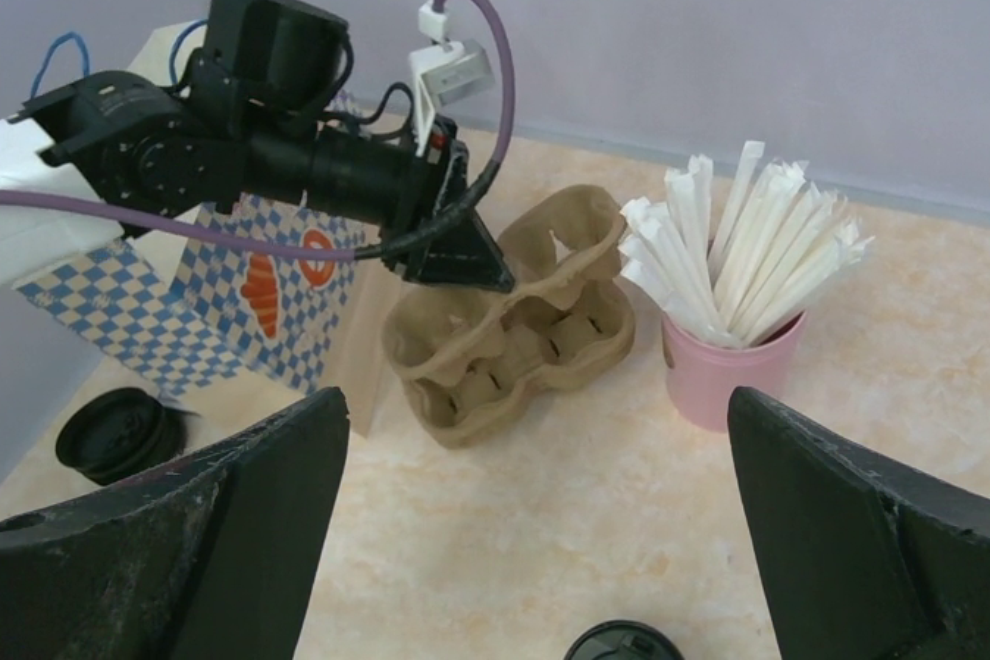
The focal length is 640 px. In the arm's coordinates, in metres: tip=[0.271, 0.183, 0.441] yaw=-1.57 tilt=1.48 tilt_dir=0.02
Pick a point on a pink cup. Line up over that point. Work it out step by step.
Pink cup: pixel (707, 369)
Where the gripper would land: (627, 625)
Gap right in the image: about 0.073 m
Gap up in the image: about 0.169 m
Image right, in the arm's axes = (cos(yaw), sin(yaw)) = (cos(-1.57), sin(-1.57)) = (0.001, -1.000)
Image up, in the arm's axes = (-sin(yaw), cos(yaw)) = (1.000, 0.001)
Move = gap right * image right + gap up * image up = 0.073 * (0.001, -1.000) + 0.169 * (1.000, 0.001) = (0.169, -0.073) m
New position = tip + move = (0.271, 0.183) + (0.169, -0.073) = (0.440, 0.110) m
Distance to move = sqrt(0.169^2 + (-0.073)^2) = 0.184 m
Lined up to begin with (within 0.02 m)? 0.184 >= 0.02, so no
